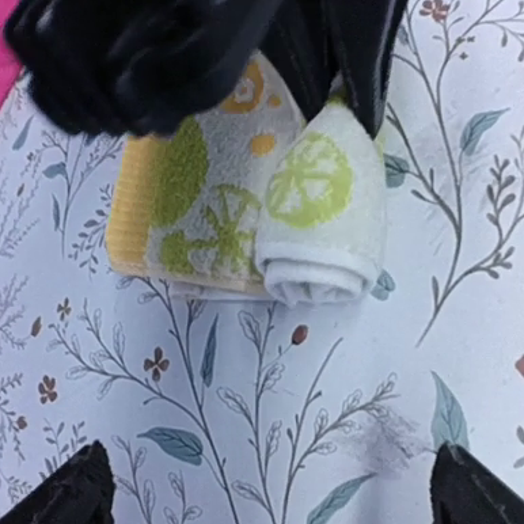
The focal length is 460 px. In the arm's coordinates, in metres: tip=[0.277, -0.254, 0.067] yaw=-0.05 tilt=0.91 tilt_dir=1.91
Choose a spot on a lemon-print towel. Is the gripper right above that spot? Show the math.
Lemon-print towel: pixel (281, 243)
Going straight down, the gripper lands at: (353, 448)
Offset right in the picture ≈ -0.006 m
Offset up in the picture ≈ 0.062 m
Picture right, in the arm's axes = (cos(yaw), sin(yaw)) = (cos(-0.05), sin(-0.05)) = (0.999, -0.050)
Picture up, in the arm's axes = (-sin(yaw), cos(yaw)) = (0.050, 0.999)
Move = offset right × picture right + offset up × picture up = -0.006 × (0.999, -0.050) + 0.062 × (0.050, 0.999) = (-0.003, 0.062) m
New position = tip + move = (0.277, -0.254) + (-0.003, 0.062) = (0.274, -0.192) m
Length of the move = √((-0.003)² + 0.062²) = 0.062 m
Lined up (within 0.02 m)? 0.062 ≥ 0.02, so no
